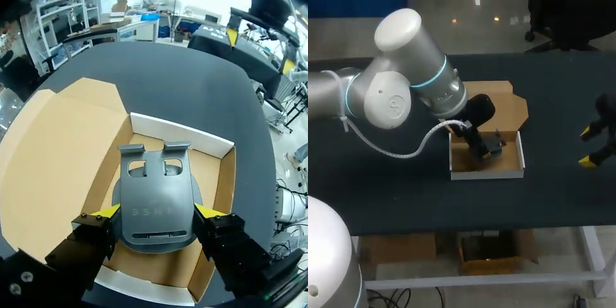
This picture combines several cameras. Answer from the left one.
Which has more distance from the camera: the spot at pixel [221, 91] or the grey metal phone stand at [155, 200]? Answer in JSON. -> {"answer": "spot at pixel [221, 91]"}
Can you tell how much farther the camera is from the spot at pixel [180, 150] than from the spot at pixel [213, 213]? [inches] Answer in JSON. -> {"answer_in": 1.3}
What is the depth value of the spot at pixel [258, 165]? [inches] Answer in JSON. -> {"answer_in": 7.3}
Which object, the spot at pixel [150, 201] or the spot at pixel [264, 118], has more distance to the camera? Answer in JSON. -> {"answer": "spot at pixel [264, 118]"}
Compute the norm of the vector from the grey metal phone stand at [155, 200] to the spot at pixel [264, 118]. [inches] Answer in JSON. -> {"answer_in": 12.8}
What is the depth value of the spot at pixel [118, 213]? [inches] Answer in JSON. -> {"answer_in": 3.9}
